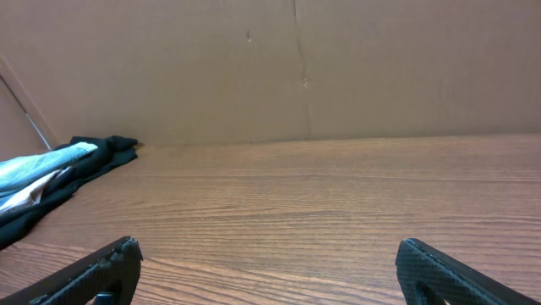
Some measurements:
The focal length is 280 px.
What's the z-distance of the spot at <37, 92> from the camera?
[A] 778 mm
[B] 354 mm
[A] 778 mm
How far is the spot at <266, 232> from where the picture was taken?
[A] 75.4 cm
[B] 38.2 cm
[B] 38.2 cm
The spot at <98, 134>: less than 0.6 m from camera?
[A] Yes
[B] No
[B] No
